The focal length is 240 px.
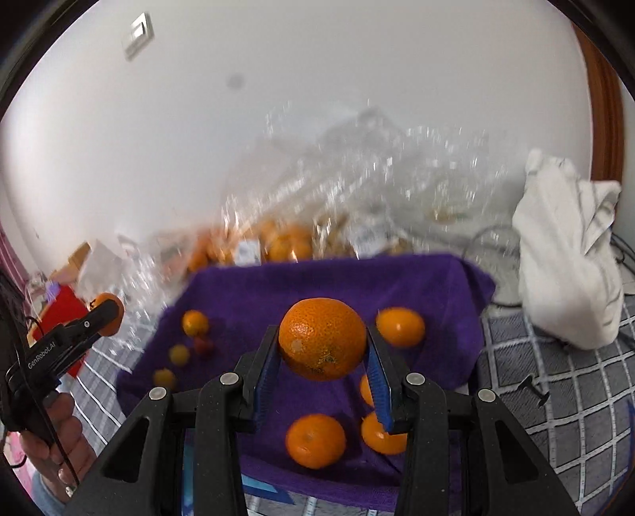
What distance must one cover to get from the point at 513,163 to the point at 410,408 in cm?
35.7

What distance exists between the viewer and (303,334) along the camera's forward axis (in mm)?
101

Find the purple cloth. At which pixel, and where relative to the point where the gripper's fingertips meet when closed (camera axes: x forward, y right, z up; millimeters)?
(318, 282), offset (133, -6, 23)

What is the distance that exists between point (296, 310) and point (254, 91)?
34.9 cm

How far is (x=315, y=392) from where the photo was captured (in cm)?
18.0

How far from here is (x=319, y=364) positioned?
9.7cm

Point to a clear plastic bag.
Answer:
[286, 238]

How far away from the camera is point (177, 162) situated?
15.03 inches

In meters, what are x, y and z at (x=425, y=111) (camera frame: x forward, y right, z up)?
(0.266, 0.143, 0.221)

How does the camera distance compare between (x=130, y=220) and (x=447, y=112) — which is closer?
(x=447, y=112)

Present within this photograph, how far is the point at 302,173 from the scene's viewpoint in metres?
0.331

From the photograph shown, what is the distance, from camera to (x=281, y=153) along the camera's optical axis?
324 millimetres

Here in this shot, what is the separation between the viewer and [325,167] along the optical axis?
1.049ft

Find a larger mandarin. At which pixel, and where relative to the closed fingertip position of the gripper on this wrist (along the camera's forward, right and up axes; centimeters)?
(322, 338), offset (-3.0, -0.1, 0.8)

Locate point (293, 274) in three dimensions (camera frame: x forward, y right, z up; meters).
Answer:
(0.270, -0.033, -0.005)

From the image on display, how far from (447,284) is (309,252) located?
0.181 m

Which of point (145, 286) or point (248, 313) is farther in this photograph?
point (145, 286)

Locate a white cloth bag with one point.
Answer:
(568, 254)

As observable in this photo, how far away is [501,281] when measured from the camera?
0.683 ft

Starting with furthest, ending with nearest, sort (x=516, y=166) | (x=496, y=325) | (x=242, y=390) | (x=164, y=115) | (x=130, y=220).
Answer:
(x=130, y=220) → (x=164, y=115) → (x=516, y=166) → (x=496, y=325) → (x=242, y=390)

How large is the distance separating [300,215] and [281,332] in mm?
261
